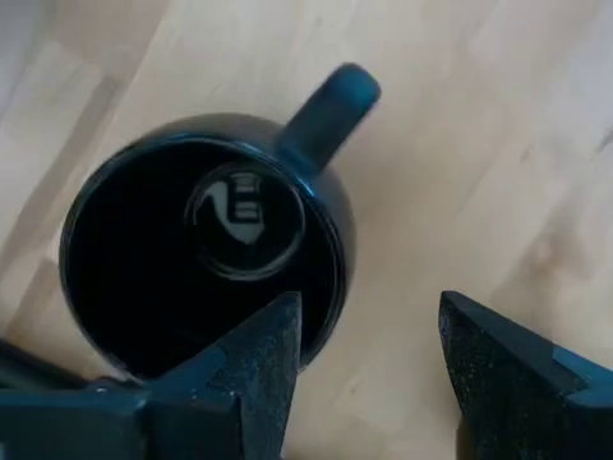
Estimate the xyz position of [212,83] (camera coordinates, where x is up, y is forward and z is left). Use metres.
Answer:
(0.076, 0.219, 0.049)

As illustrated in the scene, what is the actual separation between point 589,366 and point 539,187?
196 mm

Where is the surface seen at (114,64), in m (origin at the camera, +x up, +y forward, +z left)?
(0.084, 0.216, 0.098)

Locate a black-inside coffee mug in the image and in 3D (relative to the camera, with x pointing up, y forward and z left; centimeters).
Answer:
(201, 243), at (-0.7, 22.1, 5.5)

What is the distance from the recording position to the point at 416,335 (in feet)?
0.821

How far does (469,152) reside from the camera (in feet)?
0.746

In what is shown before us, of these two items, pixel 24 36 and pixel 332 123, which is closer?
pixel 332 123

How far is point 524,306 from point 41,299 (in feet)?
0.936

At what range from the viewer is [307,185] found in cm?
13.8

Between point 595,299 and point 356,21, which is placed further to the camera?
point 595,299

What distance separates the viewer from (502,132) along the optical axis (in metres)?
0.225

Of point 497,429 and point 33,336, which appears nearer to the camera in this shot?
point 497,429

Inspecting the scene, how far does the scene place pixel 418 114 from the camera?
22.3 cm

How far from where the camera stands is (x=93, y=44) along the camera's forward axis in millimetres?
214

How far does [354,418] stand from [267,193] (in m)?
0.155

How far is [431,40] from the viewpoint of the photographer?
0.706 ft

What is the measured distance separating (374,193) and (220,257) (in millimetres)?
92

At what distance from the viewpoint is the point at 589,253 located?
24.1cm
